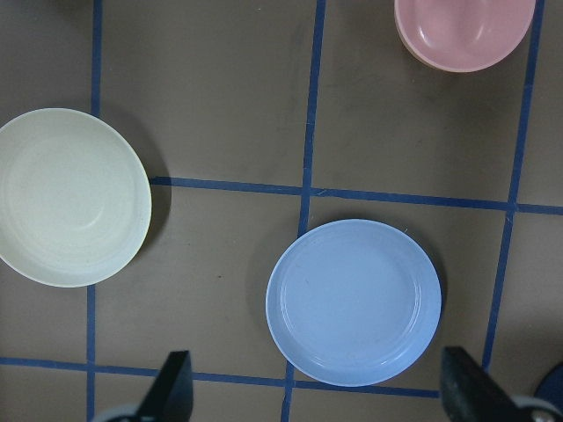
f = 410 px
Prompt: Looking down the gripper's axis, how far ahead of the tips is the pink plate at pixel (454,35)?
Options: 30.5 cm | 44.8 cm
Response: 30.5 cm

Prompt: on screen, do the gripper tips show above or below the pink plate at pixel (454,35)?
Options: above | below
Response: below

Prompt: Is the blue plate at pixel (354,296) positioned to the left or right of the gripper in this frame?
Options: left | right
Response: right

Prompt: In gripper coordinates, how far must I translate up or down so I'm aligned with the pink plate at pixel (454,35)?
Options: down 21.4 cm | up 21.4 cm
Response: up 21.4 cm

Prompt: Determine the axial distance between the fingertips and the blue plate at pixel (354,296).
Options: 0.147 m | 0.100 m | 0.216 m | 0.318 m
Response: 0.318 m

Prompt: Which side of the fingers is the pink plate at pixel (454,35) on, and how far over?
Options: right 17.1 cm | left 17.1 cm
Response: right 17.1 cm

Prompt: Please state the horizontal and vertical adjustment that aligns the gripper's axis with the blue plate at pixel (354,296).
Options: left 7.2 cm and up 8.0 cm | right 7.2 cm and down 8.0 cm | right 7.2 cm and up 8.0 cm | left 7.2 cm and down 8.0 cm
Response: right 7.2 cm and down 8.0 cm

